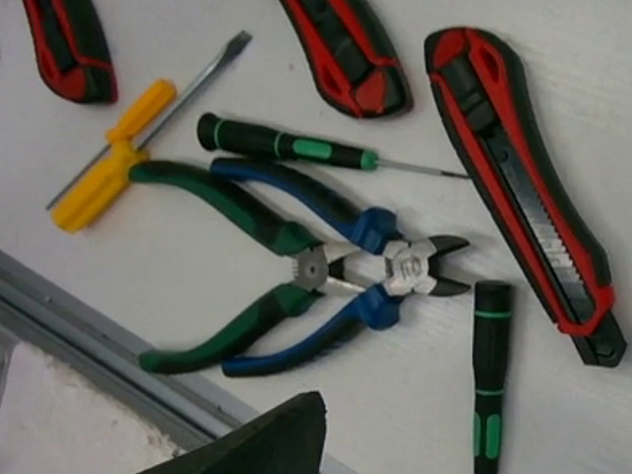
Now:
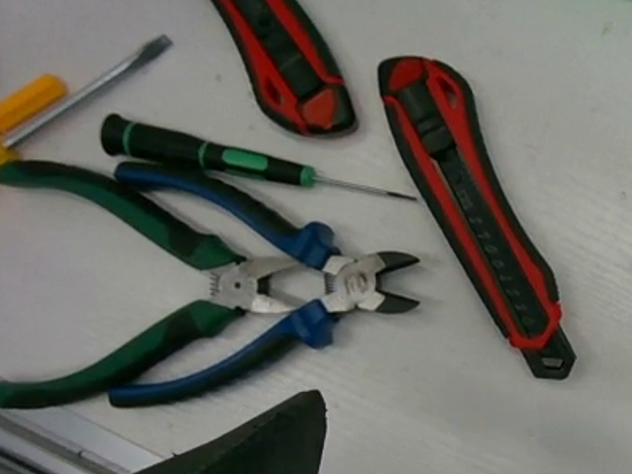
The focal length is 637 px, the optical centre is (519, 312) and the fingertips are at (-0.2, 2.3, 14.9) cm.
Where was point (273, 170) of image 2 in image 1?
[336, 157]
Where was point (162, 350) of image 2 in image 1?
[258, 328]
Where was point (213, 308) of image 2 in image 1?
[294, 291]
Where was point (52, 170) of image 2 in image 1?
[166, 168]
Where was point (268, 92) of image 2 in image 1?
[325, 80]
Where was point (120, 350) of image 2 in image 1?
[227, 327]
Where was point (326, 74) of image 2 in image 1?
[375, 56]
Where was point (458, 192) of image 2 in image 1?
[505, 170]
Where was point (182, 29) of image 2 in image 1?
[259, 23]
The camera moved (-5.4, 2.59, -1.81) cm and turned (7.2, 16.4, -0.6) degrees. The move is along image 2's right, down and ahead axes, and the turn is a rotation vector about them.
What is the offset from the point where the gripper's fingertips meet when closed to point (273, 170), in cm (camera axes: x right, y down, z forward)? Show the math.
In image 1: (336, 157)
Lens distortion: small
Corrected for the turn = (336, 157) rotated by (-7.2, -16.4, 0.6) degrees = (123, 222)
Parallax in x = 123 - 273 = -150 px
Pixels from centre = 123 - 519 = -396 px
Depth = (focal length × move right - pixels from centre × move ahead) / parallax = (637 × (-5.4) - (-396) × (-1.81)) / (-150) = (-3439.8 - 716.76) / (-150) = -4156.56 / (-150) = 27.7 cm
Right of the camera = (x - centre x) × depth / focal length = (273 - 519) × 27.7 / 637 = -10.7 cm
Down from the camera = (y - centre y) × depth / focal length = (170 - 312) × 27.7 / 637 = -6.2 cm
Offset = (right, down, depth) - fingertips = (-10.7, -6.2, 27.7) - (-0.2, 2.3, 14.9) = (-10.5, -8.5, 12.8) cm
Is that point where the fingertips would close? no
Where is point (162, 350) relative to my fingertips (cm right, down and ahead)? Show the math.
In image 1: (258, 328)
Lens distortion: small
Corrected for the turn = (258, 328) rotated by (-7.2, -16.4, 0.6) degrees = (3, 416)
Parallax in x = 3 - 162 = -159 px
Pixels from centre = 3 - 519 = -516 px
Depth = (focal length × move right - pixels from centre × move ahead) / parallax = (637 × (-5.4) - (-516) × (-1.81)) / (-159) = (-3439.8 - 933.96) / (-159) = -4373.76 / (-159) = 27.5 cm
Right of the camera ≈ -15.6 cm
Down from the camera ≈ 1.7 cm
Offset = (right, down, depth) - fingertips = (-15.6, 1.7, 27.5) - (-0.2, 2.3, 14.9) = (-15.4, -0.6, 12.6) cm
Is that point where the fingertips would close? no
